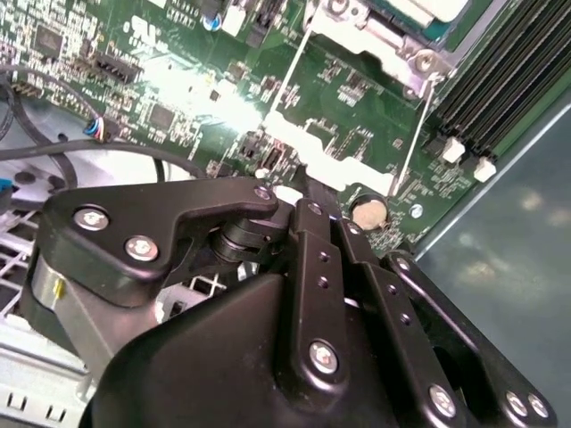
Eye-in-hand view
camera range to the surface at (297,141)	137mm
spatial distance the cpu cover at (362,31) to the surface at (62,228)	140mm
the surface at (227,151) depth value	188mm
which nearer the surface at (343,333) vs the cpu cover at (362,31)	the surface at (343,333)
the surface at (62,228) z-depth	65mm
